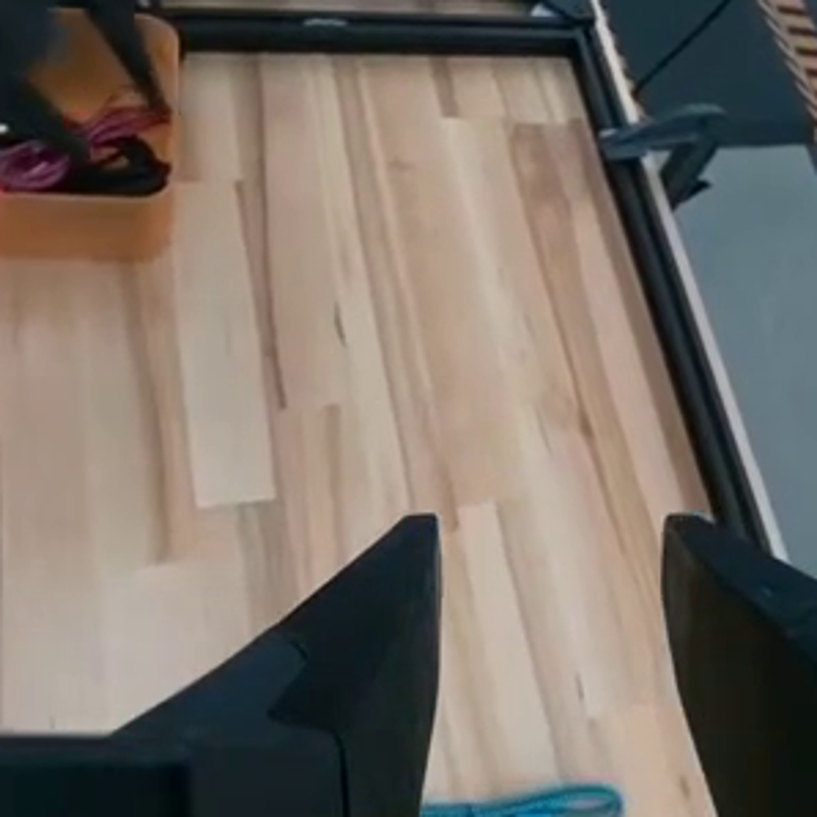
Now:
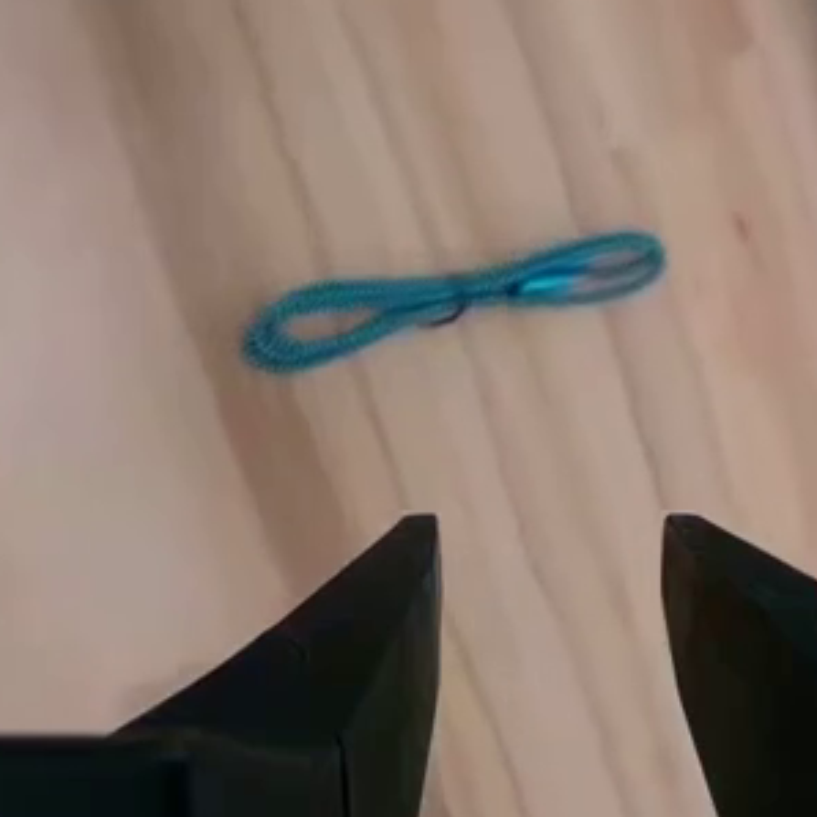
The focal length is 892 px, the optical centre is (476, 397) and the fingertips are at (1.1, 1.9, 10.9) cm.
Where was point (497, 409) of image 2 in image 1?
out of view
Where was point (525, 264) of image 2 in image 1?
[519, 802]
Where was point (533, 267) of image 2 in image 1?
[525, 805]
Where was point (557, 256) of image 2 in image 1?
[544, 798]
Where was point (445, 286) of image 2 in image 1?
[458, 814]
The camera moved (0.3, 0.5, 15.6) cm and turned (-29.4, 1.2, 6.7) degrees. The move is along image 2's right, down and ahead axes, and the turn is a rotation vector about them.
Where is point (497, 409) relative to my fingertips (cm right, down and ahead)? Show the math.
Match in image 1: out of view, so can't triangulate
Estimated depth ≈ 33.0 cm
Right of the camera = (x - centre x) * depth / focal length = (497 - 476) * 33.0 / 892 = 0.8 cm
Down from the camera = (y - centre y) * depth / focal length = (409 - 397) * 33.0 / 892 = 0.4 cm
From the fingertips = (right, down, depth) - fingertips = (0.8, 0.4, 33.0) - (1.1, 1.9, 10.9) = (-0.3, -1.5, 22.1) cm
Is that point where the fingertips would close? no
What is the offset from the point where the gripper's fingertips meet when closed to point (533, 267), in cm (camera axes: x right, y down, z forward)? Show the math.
Match in image 1: (525, 805)
Lens distortion: too large to triangulate
Estimated depth ≈ 32.2 cm
Right of the camera = (x - centre x) * depth / focal length = (533 - 476) * 32.2 / 892 = 2.1 cm
Down from the camera = (y - centre y) * depth / focal length = (267 - 397) * 32.2 / 892 = -4.7 cm
From the fingertips = (right, down, depth) - fingertips = (2.1, -4.7, 32.2) - (1.1, 1.9, 10.9) = (1.0, -6.6, 21.3) cm
Is that point where the fingertips would close? no
